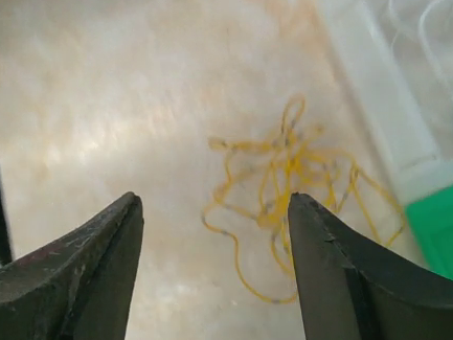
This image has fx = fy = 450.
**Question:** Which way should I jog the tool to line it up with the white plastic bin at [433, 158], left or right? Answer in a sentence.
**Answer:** In the photo, the white plastic bin at [433, 158] is found to the right of the gripper.

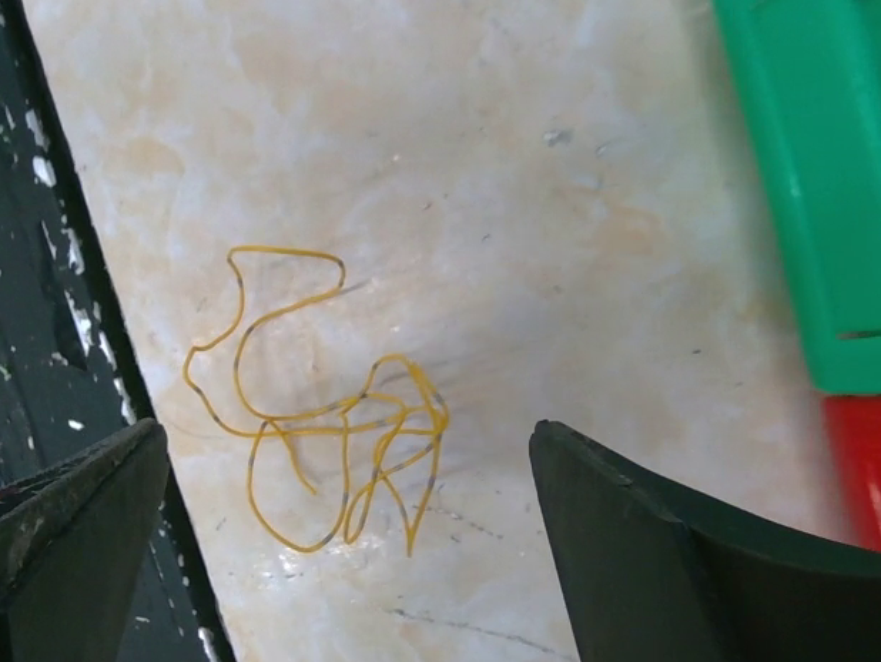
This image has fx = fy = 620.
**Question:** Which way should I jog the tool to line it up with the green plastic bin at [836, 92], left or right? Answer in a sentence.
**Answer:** In the photo, the green plastic bin at [836, 92] is found to the right of the gripper.

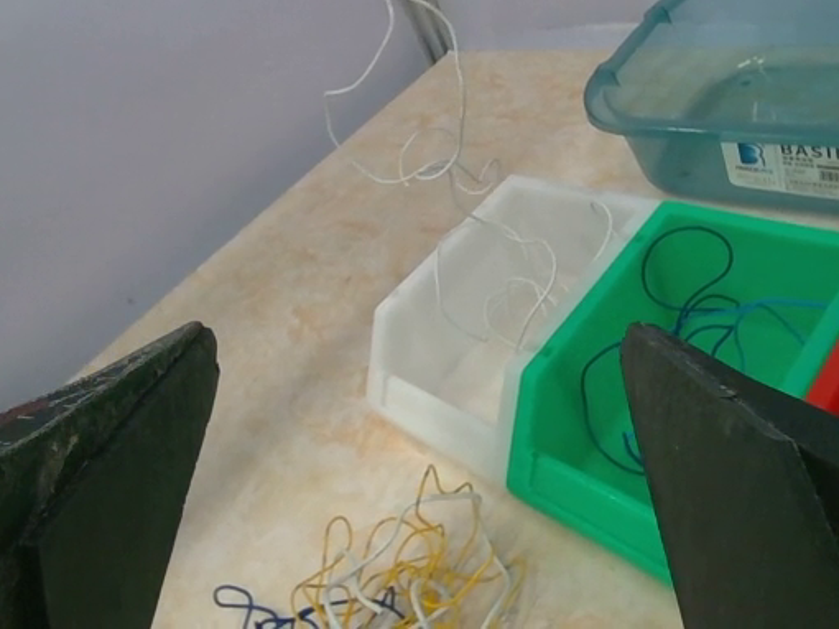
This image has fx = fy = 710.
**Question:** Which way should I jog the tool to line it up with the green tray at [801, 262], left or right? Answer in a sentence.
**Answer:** In the photo, the green tray at [801, 262] is found to the right of the gripper.

